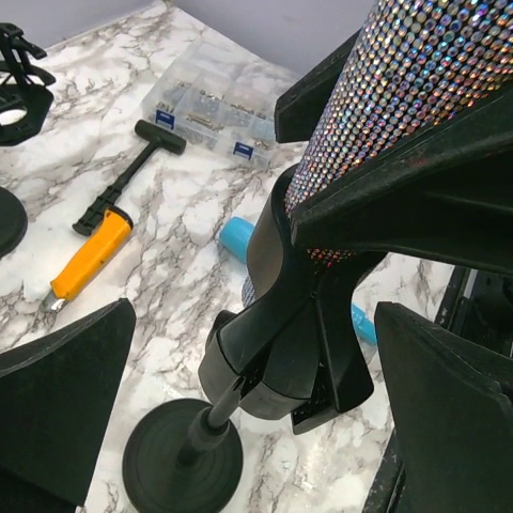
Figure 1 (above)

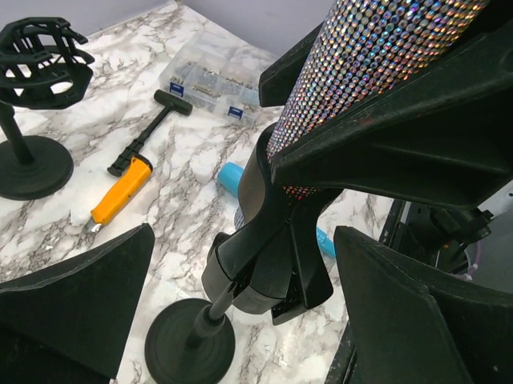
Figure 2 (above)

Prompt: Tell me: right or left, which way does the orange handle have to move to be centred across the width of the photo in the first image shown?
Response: right

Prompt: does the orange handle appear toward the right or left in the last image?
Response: left

